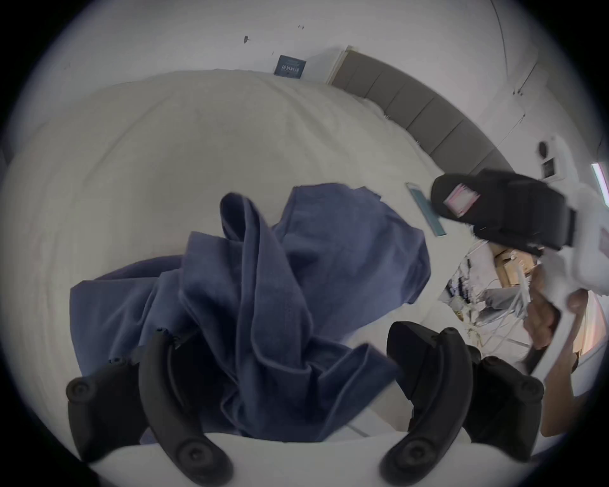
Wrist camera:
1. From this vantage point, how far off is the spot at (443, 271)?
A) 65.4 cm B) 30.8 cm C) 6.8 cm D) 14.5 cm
B
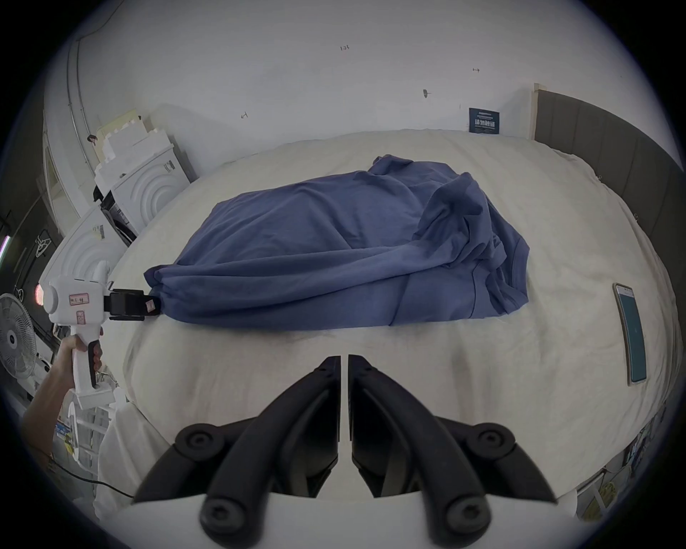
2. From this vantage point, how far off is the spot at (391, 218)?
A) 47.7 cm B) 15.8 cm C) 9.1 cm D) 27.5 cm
D
